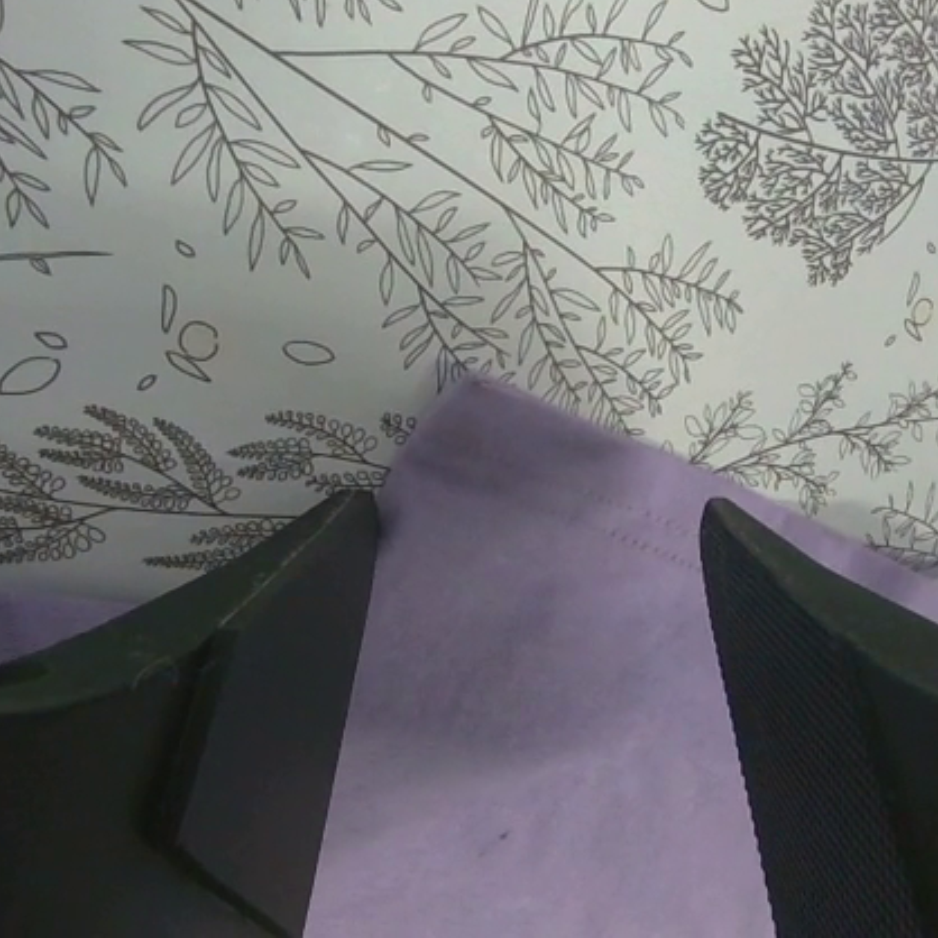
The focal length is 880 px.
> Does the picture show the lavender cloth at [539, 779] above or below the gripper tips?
below
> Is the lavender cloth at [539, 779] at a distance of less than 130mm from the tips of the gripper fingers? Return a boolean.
true
